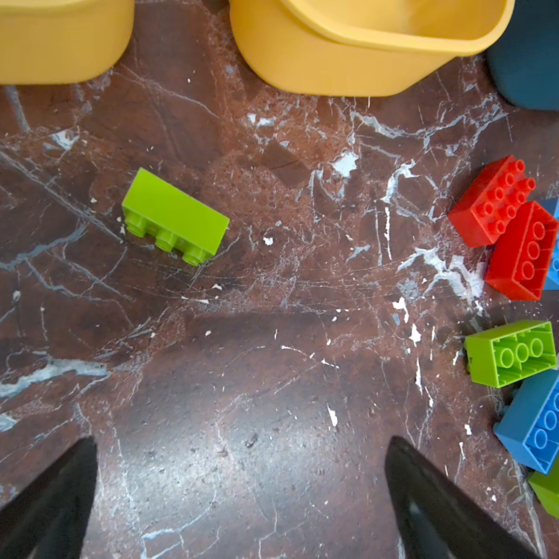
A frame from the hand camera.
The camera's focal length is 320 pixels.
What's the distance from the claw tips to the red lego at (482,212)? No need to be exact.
236 mm
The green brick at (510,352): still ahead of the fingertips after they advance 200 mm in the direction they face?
no
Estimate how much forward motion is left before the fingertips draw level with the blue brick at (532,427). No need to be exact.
95 mm
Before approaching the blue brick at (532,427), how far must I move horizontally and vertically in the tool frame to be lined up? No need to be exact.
right by 215 mm; down by 107 mm
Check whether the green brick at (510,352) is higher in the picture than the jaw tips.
yes
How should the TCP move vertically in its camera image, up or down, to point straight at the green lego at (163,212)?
up
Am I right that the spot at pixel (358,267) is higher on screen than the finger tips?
yes
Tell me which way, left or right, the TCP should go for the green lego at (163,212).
left
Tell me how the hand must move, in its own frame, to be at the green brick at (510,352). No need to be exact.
right by 195 mm; down by 58 mm; forward by 115 mm
